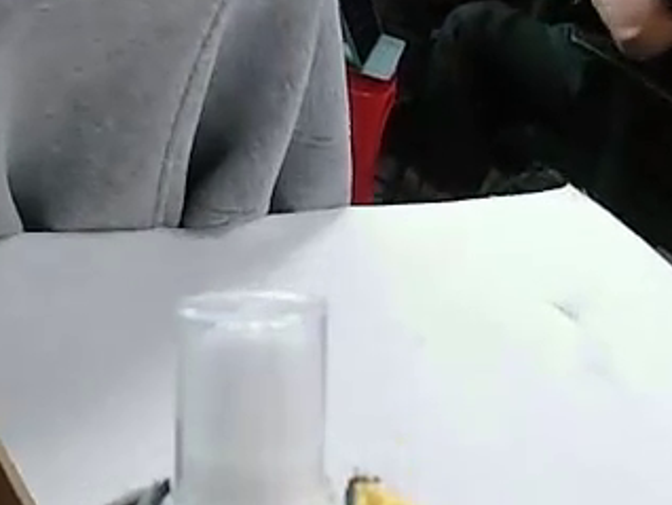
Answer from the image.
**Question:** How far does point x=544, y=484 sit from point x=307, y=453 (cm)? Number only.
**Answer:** 34.8

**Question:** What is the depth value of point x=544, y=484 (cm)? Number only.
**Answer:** 43.6

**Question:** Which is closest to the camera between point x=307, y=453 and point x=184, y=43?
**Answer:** point x=307, y=453

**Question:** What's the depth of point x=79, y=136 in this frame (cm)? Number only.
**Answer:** 46.7

